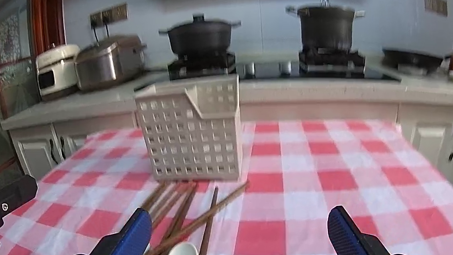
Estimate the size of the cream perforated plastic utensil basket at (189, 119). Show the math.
True size ≈ 16.2 cm
Edge pixels: (186, 80), (191, 179)
Size in pixels = √((191 - 186)² + (179 - 80)²) = 99 px
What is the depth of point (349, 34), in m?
0.722
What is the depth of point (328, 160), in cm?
41.4
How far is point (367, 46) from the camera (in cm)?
102.6
